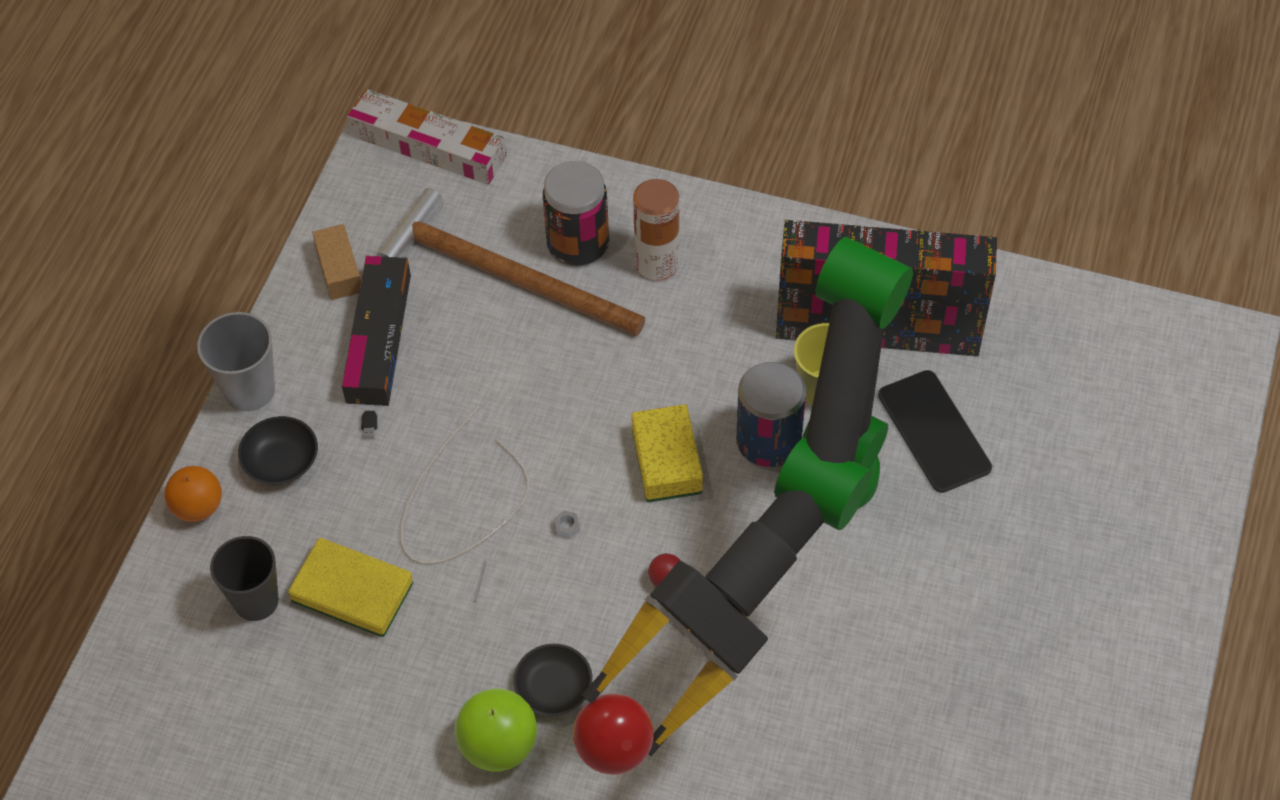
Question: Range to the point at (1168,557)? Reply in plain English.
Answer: Approximately 2.30 m.

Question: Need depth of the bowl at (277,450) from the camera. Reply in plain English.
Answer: That's 2.39 m.

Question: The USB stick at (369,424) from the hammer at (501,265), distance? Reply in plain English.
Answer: I get 0.25 m.

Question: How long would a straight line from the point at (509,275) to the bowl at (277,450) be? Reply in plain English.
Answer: They're about 0.34 m apart.

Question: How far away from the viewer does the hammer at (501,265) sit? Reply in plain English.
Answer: That's 2.50 m.

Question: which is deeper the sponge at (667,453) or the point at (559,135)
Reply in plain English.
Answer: Looks like the point at (559,135).

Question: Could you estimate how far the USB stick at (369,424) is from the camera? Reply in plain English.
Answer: 2.40 m or so.

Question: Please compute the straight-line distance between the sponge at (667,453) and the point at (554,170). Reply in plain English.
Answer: 0.37 m or so.

